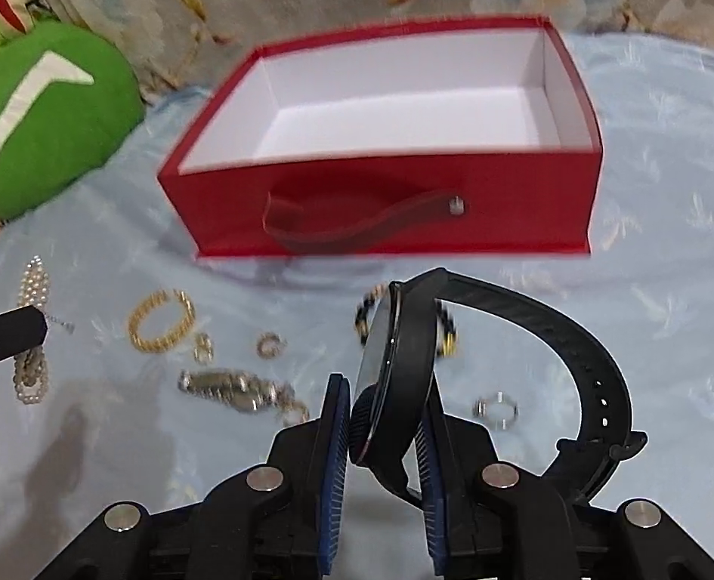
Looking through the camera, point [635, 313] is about 27 cm away.
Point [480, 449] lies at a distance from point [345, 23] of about 61 cm.
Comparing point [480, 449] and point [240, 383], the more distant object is point [240, 383].
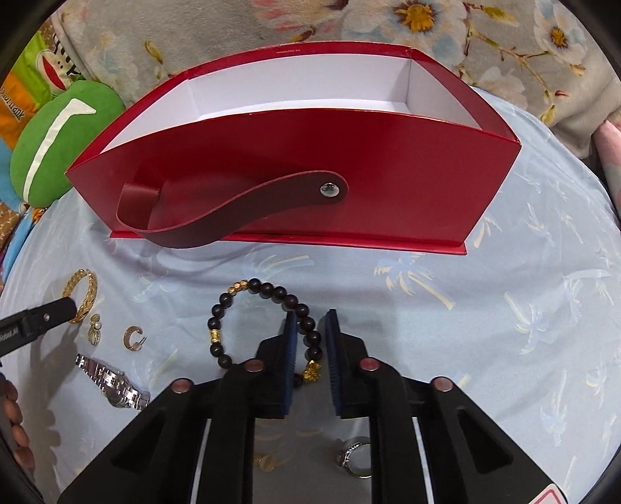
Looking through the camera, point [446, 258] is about 15 cm away.
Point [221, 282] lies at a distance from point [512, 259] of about 22 cm.
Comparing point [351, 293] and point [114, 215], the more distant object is point [114, 215].
